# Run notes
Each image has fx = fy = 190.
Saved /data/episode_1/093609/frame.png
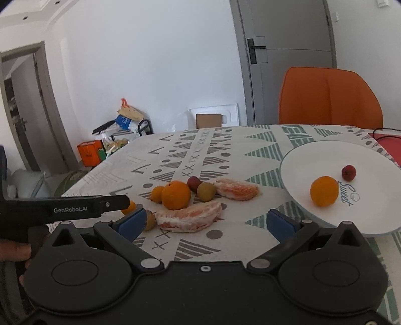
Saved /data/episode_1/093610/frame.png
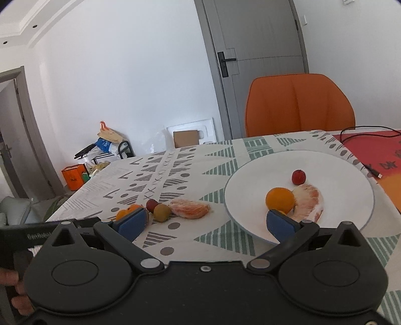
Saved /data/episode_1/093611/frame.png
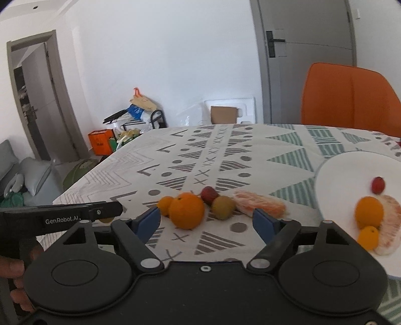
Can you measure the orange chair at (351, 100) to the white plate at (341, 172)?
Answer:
0.5 m
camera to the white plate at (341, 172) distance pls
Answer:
0.2 m
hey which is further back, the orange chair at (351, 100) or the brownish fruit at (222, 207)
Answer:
the orange chair
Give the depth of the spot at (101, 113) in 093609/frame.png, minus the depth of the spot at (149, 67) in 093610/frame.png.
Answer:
0.4 m
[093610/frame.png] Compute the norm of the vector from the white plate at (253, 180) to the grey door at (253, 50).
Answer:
1.5 m
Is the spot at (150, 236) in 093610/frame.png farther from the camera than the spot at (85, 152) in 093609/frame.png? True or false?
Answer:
false
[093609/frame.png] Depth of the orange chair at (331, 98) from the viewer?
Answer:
0.6 m
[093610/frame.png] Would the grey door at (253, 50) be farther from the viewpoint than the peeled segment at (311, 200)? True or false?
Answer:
true
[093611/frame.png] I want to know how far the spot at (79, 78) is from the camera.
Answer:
1.9 m
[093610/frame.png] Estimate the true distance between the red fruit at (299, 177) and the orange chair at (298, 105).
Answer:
0.5 m
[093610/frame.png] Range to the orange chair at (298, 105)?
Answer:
0.7 m
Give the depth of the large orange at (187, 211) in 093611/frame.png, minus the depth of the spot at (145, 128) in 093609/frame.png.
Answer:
-1.6 m
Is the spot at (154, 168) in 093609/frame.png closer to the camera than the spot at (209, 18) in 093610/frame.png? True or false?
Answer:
true
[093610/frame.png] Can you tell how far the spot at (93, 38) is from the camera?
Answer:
1.4 m
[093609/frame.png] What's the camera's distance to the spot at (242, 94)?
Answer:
1.5 m
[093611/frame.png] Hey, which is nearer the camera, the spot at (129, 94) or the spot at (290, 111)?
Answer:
the spot at (290, 111)
